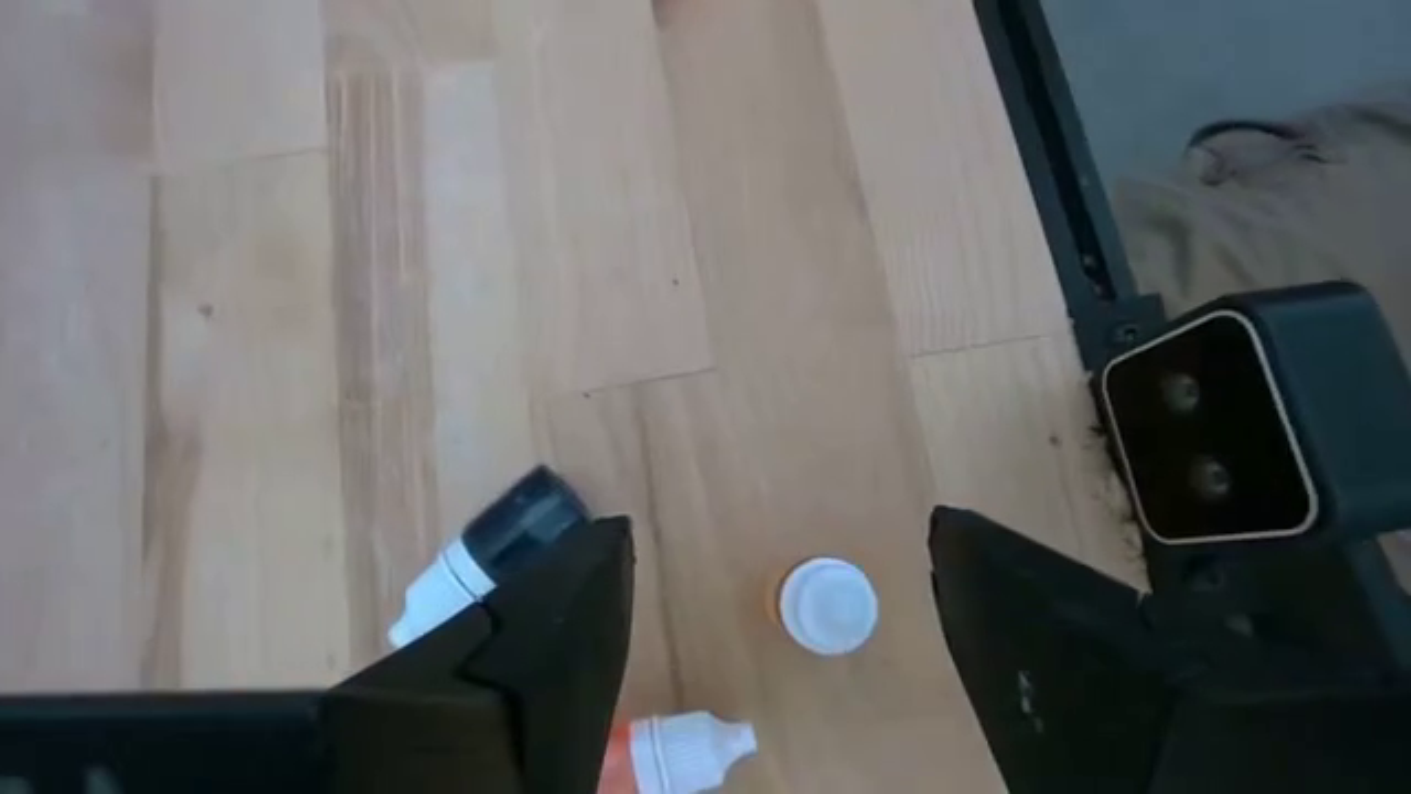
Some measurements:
### The white cap at pixel (825,594) — how wide is it in reality?
17 mm

### the depth at the white cap at pixel (825,594)?
a. 127 mm b. 59 mm
a

### How far into the scene is the bottle at pixel (536,510), counting from the camera?
a. 15 mm b. 70 mm c. 32 mm d. 152 mm
d

